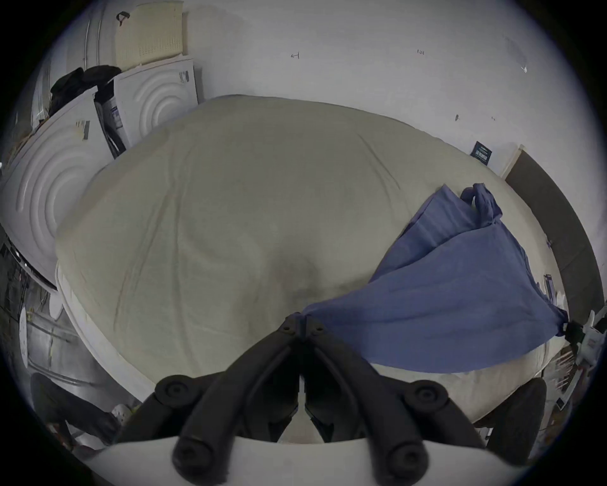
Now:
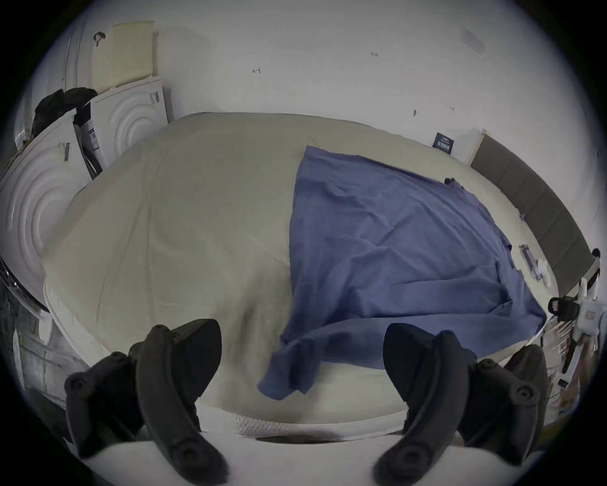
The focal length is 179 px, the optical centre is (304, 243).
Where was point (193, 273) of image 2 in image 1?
[234, 291]
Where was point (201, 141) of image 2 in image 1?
[236, 125]
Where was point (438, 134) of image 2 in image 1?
[477, 143]
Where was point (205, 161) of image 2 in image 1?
[244, 149]
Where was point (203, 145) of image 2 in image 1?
[239, 129]
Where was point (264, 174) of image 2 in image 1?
[313, 172]
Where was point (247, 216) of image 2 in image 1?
[299, 224]
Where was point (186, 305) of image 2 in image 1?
[226, 331]
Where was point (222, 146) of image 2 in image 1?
[261, 132]
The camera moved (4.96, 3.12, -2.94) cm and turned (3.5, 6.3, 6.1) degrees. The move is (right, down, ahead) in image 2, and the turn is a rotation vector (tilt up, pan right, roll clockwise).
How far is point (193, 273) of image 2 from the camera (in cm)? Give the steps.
In image 1: (234, 291)
Lens distortion: too large to triangulate
Depth ≈ 18.6 cm
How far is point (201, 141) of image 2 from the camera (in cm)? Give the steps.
In image 1: (236, 125)
Lens distortion: too large to triangulate
Depth ≈ 44.6 cm
